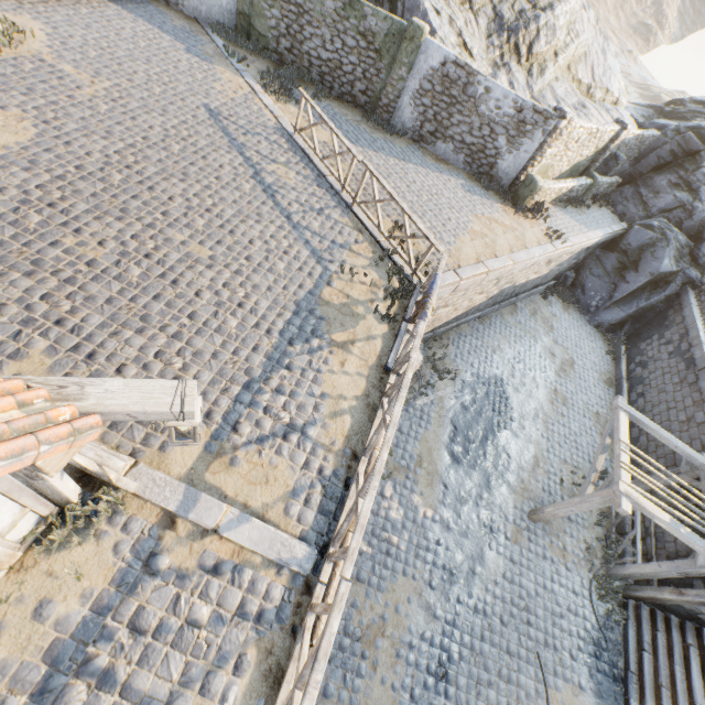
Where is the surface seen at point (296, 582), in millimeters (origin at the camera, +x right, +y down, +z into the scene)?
(-751, 3103, 4762)

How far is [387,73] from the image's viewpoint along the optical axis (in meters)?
13.2

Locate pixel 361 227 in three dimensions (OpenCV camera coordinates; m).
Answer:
(0.26, -3.51, 9.88)

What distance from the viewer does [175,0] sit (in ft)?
44.0

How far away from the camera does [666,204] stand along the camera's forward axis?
661 inches

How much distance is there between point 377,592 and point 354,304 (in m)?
6.55

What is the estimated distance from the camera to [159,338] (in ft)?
19.7

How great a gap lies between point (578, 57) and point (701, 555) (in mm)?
25348

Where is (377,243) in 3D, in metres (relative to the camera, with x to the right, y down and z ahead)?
(0.68, -2.99, 9.70)

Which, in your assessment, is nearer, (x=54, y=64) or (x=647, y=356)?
(x=54, y=64)

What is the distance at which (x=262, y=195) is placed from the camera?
360 inches

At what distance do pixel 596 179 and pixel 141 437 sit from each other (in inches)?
831

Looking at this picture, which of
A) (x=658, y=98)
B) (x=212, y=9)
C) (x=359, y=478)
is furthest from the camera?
(x=658, y=98)

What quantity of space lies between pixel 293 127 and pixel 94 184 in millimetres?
6400

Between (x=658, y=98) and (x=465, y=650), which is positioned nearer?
(x=465, y=650)

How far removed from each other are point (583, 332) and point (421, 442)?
39.5 ft

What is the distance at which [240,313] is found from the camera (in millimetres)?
6863

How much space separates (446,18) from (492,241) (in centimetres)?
1005

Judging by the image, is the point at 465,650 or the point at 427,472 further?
the point at 427,472

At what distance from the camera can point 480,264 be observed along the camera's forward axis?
35.2ft

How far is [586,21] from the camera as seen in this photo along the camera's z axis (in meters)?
21.1

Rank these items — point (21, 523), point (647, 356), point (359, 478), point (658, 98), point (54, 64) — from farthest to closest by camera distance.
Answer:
point (658, 98) → point (647, 356) → point (54, 64) → point (359, 478) → point (21, 523)

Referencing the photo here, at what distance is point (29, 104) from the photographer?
802 centimetres
